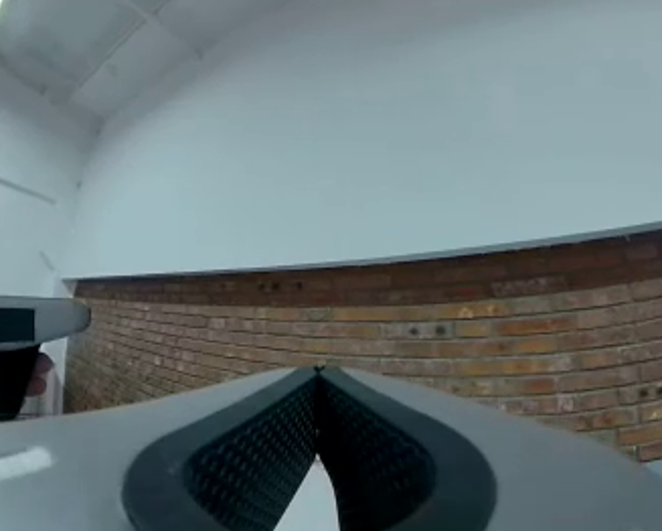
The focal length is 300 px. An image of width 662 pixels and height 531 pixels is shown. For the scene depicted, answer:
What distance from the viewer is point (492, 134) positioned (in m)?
0.74

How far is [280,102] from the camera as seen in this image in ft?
3.88

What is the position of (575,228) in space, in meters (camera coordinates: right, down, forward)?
(0.584, -0.075, 0.605)

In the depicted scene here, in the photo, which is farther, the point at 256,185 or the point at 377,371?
the point at 256,185

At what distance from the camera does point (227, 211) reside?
46.91 inches

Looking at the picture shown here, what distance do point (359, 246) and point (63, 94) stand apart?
326.1 cm

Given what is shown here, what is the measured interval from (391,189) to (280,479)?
0.85 m

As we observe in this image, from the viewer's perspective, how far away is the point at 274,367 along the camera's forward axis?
1105 mm

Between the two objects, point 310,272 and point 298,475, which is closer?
point 298,475

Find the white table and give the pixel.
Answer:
(296, 523)

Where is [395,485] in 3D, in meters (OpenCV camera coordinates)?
(0.018, 0.061, 0.075)

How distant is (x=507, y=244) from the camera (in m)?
0.70

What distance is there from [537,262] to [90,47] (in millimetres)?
3037

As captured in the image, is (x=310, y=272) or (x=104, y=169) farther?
(x=104, y=169)

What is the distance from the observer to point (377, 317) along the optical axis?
0.96 metres

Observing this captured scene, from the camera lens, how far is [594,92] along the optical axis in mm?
601

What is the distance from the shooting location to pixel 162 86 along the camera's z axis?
1.92m

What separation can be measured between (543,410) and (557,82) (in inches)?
35.65
